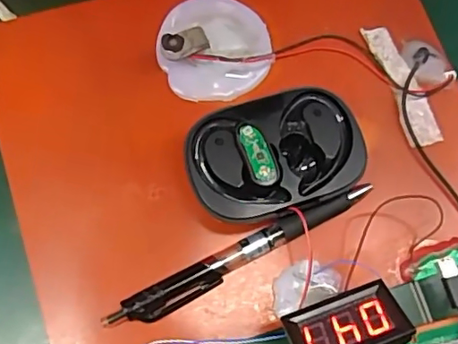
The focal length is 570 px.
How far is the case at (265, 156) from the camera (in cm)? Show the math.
Opposite edges: (189, 182), (358, 126)
Actual size ≈ 9.0 cm
Apparent size = √((358 - 189)² + (182 - 126)²) = 178 px
Distance = focal length · actual size / apparent size = 570 · 9.0 / 178 = 28.8 cm
